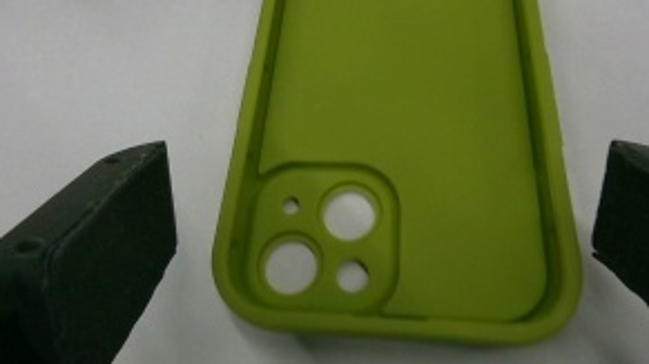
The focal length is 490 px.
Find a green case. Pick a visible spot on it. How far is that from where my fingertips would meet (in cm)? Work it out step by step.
Where the fingertips would meet: at (380, 168), depth ≈ 11.2 cm
Green case: at (398, 119), depth ≈ 13.0 cm
Forward = object depth - fingertip depth = 13.0 - 11.2 = 1.8 cm
Right of the fingertips ≈ 0.6 cm
Down from the fingertips ≈ -1.2 cm
Total distance = √(forward² + right² + down²) = √(1.8² + 0.6² + (-1.2)²) = 2.2 cm
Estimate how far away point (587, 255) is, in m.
0.111
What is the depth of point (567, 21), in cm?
14.3
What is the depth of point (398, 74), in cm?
13.7
